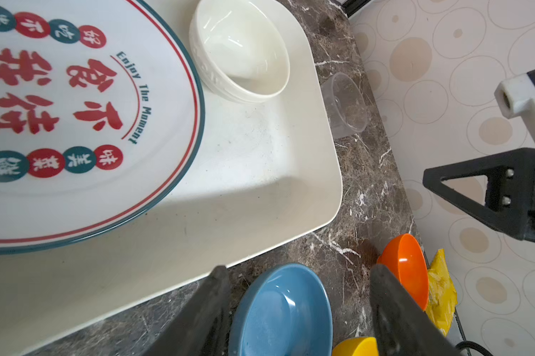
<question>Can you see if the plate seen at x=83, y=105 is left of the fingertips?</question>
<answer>Yep</answer>
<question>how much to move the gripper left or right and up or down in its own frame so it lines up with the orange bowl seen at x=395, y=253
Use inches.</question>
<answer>Right 6.1 inches; down 9.0 inches</answer>
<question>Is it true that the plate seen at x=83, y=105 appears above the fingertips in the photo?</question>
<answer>Yep</answer>
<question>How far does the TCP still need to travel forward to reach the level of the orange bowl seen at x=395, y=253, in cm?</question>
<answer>20.3 centimetres</answer>
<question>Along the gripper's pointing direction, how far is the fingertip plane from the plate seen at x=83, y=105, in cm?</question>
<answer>11.3 centimetres</answer>
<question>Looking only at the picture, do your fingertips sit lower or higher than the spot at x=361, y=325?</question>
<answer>Higher</answer>
